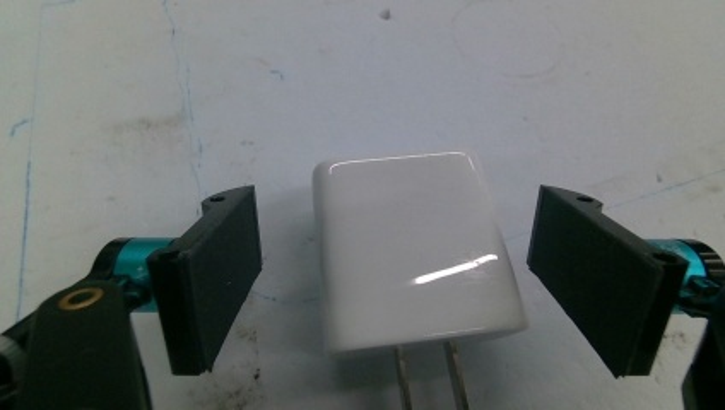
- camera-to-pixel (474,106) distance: 145 mm
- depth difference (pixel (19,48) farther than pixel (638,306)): 86 mm
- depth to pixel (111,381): 44 mm
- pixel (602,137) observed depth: 140 mm
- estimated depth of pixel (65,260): 112 mm
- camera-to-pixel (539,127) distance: 141 mm
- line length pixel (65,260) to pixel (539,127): 167 mm
